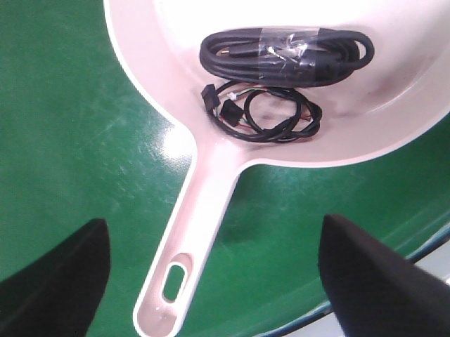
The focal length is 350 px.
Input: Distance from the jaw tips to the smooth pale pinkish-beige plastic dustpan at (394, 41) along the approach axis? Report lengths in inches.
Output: 4.9 in
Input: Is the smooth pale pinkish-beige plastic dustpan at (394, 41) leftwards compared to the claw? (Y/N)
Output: N
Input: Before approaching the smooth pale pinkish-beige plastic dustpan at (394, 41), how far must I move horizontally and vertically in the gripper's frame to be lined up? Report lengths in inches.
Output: 4.5 in right; 2.2 in up
